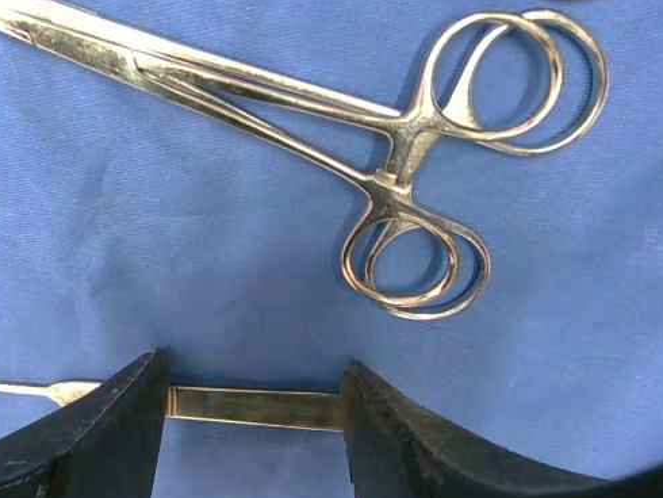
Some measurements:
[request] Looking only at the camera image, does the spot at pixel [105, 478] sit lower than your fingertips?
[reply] Yes.
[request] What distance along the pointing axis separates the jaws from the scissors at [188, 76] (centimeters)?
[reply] Roughly 2.3 cm.
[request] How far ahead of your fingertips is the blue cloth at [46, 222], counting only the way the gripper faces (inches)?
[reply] Something like 0.6 in.
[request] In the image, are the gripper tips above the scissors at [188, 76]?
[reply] No.
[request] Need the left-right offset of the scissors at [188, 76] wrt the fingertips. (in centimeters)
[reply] 1.2 cm to the left, roughly.
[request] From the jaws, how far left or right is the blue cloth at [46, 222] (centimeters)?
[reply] I'd say 4.9 cm to the left.
